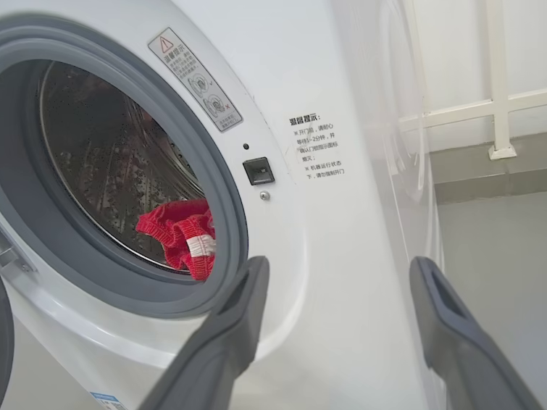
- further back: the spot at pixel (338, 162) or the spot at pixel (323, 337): The spot at pixel (323, 337).
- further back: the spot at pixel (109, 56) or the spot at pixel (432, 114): The spot at pixel (432, 114).
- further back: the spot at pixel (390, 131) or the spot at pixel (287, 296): The spot at pixel (287, 296).
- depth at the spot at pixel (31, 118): 43.5 centimetres.
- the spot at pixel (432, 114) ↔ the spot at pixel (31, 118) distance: 82.9 centimetres.
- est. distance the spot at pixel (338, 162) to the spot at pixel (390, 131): 8.2 centimetres.
